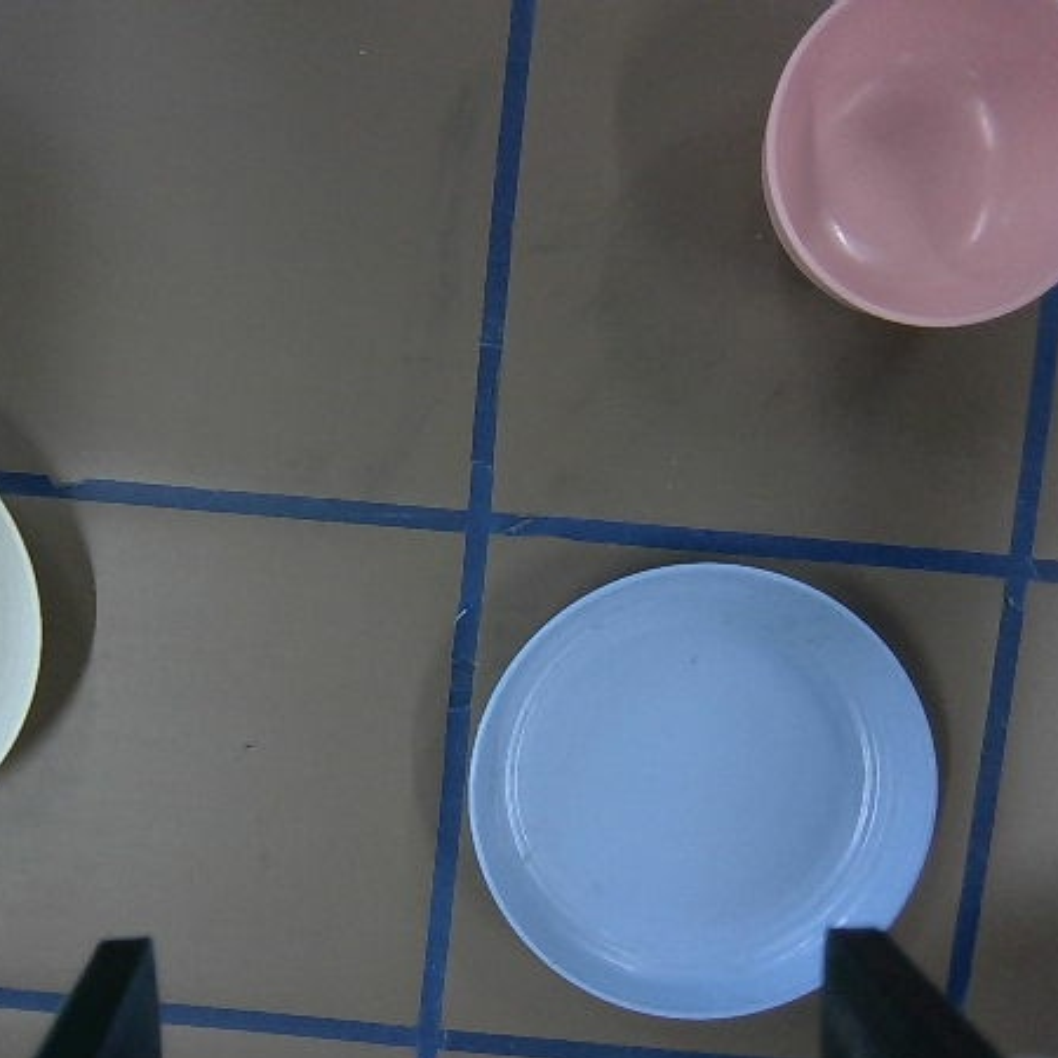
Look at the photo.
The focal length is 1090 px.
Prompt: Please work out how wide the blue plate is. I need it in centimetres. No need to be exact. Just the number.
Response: 20

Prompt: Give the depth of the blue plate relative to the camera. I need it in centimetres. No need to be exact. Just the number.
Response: 49

